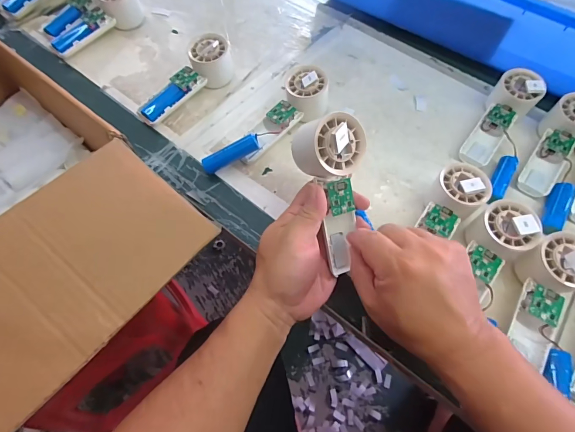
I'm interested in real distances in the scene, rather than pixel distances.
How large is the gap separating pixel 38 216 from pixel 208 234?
0.156 meters

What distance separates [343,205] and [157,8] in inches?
20.34

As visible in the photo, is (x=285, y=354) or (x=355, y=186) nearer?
(x=355, y=186)

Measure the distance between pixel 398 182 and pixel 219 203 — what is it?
0.229 m

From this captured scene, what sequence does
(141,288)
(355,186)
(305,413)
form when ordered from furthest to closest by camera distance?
1. (305,413)
2. (355,186)
3. (141,288)

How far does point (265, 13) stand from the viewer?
0.591 m

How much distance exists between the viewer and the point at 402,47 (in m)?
0.570

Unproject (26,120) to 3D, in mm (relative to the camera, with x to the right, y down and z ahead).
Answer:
(-376, -138, 490)

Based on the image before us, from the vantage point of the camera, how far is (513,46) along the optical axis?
19.67 inches

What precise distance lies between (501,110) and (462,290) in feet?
1.041

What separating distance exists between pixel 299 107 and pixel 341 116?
0.505ft

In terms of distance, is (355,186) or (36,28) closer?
(355,186)

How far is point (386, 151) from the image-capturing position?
18.24 inches

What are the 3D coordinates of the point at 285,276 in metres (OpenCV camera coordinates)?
(-0.001, 0.053, 0.304)

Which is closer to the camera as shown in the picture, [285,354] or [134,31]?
[134,31]

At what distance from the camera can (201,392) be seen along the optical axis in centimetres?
28.3

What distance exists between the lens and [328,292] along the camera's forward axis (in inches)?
13.72

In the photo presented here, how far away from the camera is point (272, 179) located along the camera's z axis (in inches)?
17.18

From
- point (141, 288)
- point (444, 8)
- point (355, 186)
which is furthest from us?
point (444, 8)

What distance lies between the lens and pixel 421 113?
0.500m

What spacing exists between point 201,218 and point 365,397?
33.38 inches

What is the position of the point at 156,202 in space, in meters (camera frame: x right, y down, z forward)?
(-0.132, -0.014, 0.344)

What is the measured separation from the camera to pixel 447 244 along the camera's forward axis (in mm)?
278
